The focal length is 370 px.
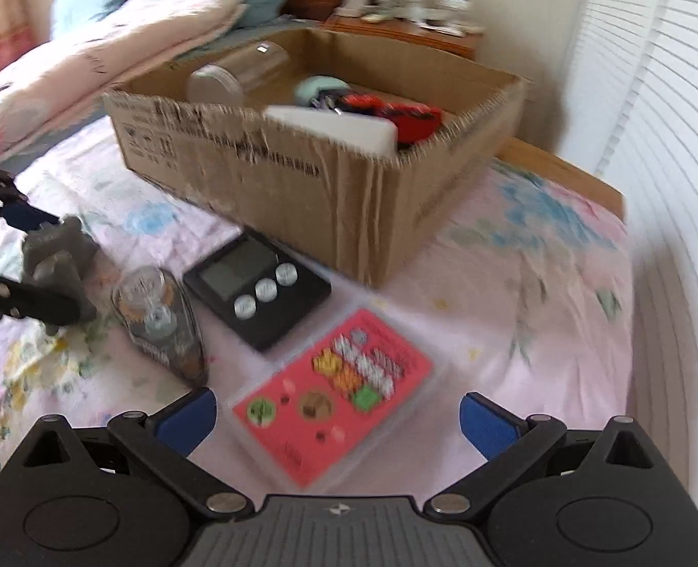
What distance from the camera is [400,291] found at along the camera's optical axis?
198mm

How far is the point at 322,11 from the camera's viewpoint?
104.9cm

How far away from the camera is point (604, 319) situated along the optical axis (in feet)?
0.622

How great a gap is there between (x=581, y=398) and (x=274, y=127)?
0.192 metres

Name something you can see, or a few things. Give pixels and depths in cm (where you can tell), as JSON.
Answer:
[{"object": "pink card case", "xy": [337, 404], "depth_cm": 14.6}, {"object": "clear tape dispenser", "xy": [159, 323]}, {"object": "black timer", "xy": [256, 287], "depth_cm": 18.6}, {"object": "quilt", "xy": [113, 43], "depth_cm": 63.0}, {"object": "toy", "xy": [60, 249], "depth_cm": 16.7}]

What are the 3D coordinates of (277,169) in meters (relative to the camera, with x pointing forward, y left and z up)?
(0.173, 0.033, 0.054)

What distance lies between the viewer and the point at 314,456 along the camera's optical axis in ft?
0.436

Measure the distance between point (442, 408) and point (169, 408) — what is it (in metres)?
0.109

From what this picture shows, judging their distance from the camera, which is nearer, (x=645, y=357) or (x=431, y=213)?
(x=431, y=213)

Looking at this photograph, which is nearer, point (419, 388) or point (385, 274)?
point (419, 388)

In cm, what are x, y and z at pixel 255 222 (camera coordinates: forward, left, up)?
(21.3, 5.3, 3.5)

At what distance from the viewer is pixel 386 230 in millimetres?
161

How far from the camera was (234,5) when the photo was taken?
88.6 cm

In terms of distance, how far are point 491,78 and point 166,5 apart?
1161 millimetres

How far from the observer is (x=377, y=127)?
8.04 inches

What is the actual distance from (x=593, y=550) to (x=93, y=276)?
0.846 feet

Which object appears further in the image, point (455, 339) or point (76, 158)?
point (76, 158)

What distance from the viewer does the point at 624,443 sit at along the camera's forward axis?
70mm
